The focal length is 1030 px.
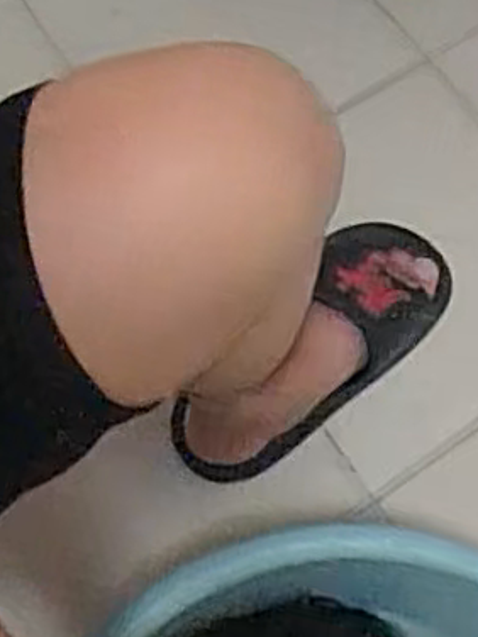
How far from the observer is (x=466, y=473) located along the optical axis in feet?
3.303

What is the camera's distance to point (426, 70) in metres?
1.010

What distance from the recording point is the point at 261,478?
0.884 meters

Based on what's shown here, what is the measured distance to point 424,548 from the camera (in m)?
0.690

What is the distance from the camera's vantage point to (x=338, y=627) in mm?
767

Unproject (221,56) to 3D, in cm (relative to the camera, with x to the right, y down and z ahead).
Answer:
(-0.7, -10.7, 41.2)

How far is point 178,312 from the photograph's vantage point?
405 millimetres

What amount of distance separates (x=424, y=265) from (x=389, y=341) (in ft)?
0.270

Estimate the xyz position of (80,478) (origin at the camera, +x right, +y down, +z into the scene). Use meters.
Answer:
(-0.123, 0.120, 0.812)

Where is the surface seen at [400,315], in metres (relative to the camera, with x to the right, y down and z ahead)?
(0.129, -0.005, 0.856)

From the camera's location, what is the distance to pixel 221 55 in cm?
41.3

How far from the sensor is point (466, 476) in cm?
100.7

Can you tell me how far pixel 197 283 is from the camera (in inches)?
15.88
